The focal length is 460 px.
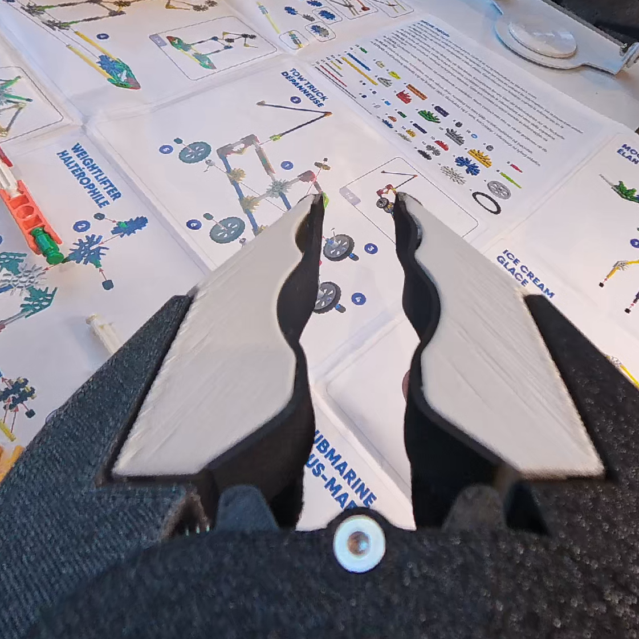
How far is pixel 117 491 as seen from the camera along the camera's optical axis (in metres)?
0.068

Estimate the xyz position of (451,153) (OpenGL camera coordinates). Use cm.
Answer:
(8.7, 10.9, -27.7)

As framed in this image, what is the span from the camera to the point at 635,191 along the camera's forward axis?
0.868 feet

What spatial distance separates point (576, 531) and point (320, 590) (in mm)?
32

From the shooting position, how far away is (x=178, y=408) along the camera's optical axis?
77 mm

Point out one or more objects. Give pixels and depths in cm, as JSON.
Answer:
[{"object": "white document stand", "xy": [534, 43], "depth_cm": 33.7}, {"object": "white instruction sheet", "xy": [570, 327], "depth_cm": 8.4}]

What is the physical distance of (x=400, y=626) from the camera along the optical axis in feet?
0.165

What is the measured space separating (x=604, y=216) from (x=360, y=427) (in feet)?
0.656

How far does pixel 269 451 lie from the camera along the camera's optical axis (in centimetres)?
7.3

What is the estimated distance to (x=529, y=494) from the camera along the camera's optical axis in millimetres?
64

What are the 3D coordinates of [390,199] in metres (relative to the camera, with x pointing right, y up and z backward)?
(0.042, 0.069, -0.249)

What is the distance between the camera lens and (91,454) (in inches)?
2.84

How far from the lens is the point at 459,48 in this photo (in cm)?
32.7

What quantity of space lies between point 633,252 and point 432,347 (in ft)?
0.770
